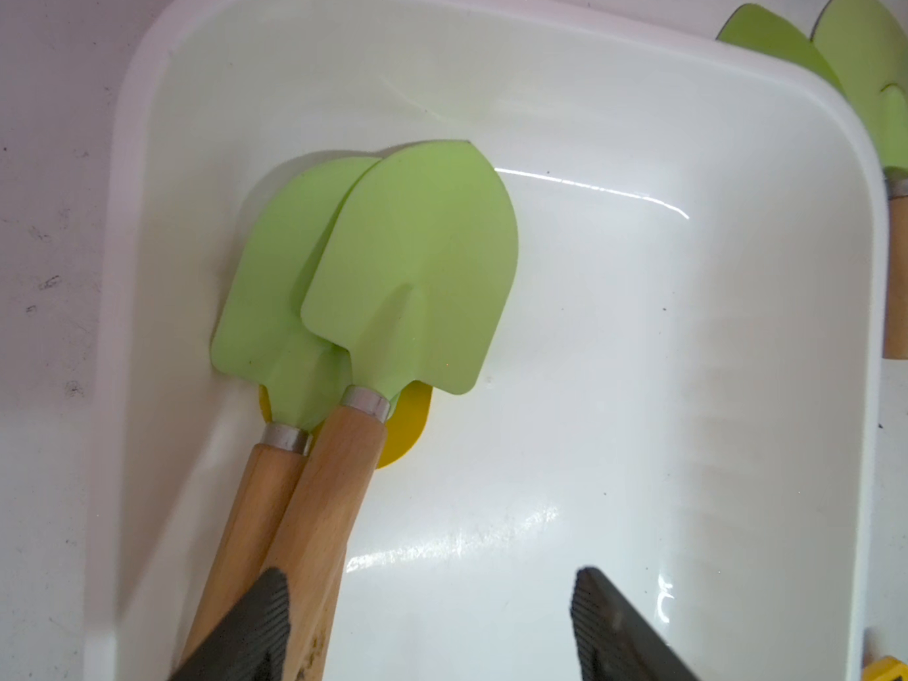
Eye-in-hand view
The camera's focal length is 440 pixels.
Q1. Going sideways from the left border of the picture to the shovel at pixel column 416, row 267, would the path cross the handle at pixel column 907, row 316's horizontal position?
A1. no

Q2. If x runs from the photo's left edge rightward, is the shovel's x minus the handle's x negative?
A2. yes

